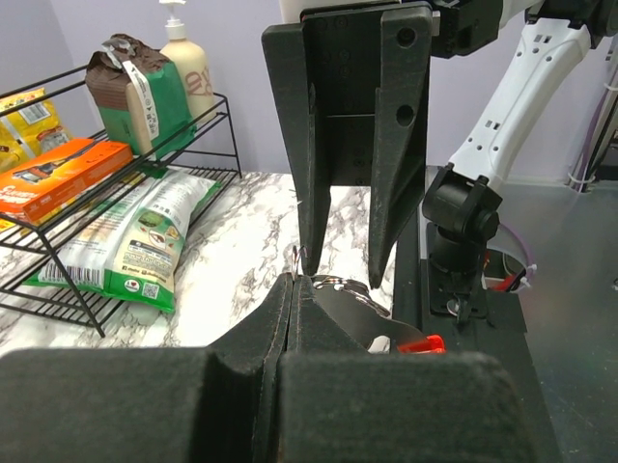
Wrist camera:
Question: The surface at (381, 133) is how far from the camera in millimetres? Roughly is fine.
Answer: 174

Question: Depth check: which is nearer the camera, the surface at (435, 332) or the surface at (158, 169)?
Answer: surface at (435, 332)

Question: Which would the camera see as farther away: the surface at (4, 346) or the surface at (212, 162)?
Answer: surface at (212, 162)

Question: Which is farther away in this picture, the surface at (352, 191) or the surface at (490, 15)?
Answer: surface at (352, 191)

